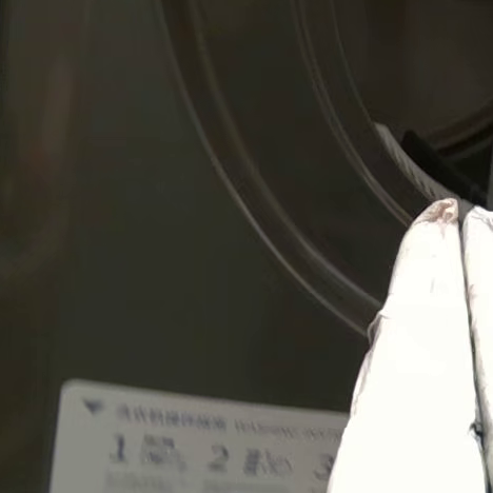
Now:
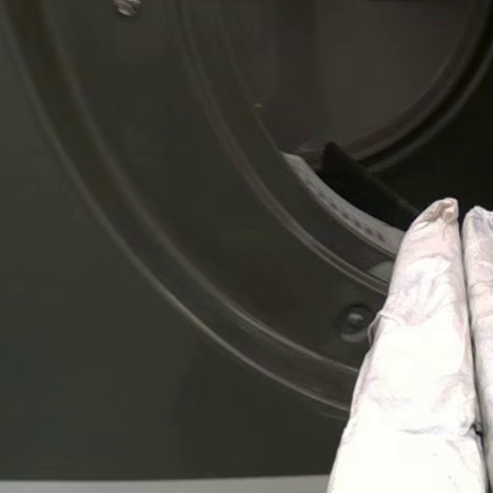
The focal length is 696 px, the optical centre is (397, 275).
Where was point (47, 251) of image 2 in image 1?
[167, 186]
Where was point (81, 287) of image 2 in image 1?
[191, 221]
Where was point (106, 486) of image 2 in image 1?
[195, 402]
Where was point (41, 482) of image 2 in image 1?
[141, 392]
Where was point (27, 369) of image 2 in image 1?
[140, 289]
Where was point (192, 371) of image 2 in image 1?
[277, 307]
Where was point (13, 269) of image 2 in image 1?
[137, 199]
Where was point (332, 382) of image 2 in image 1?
hidden
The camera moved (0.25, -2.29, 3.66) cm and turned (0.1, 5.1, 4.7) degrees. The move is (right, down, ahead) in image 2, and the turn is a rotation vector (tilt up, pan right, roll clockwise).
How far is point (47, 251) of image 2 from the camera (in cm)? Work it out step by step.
In image 1: (167, 186)
Lens distortion: small
Corrected for the turn = (167, 186) rotated by (-0.1, -5.1, -4.7) degrees = (89, 207)
Disparity in y = 207 - 251 = -44 px
Pixels from centre = 207 - 275 = -68 px
Depth = (focal length * move down - pixels from centre * move ahead) / disparity = (696 * (-2.29) - (-68) * 3.66) / (-44) = (-1593.84 - (-248.88)) / (-44) = -1344.96 / (-44) = 30.6 cm
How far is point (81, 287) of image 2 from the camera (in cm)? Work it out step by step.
In image 1: (191, 221)
Lens distortion: small
Corrected for the turn = (191, 221) rotated by (-0.1, -5.1, -4.7) degrees = (118, 241)
Disparity in y = 241 - 287 = -46 px
Pixels from centre = 241 - 275 = -34 px
Depth = (focal length * move down - pixels from centre * move ahead) / disparity = (696 * (-2.29) - (-34) * 3.66) / (-46) = (-1593.84 - (-124.44)) / (-46) = -1469.4 / (-46) = 31.9 cm
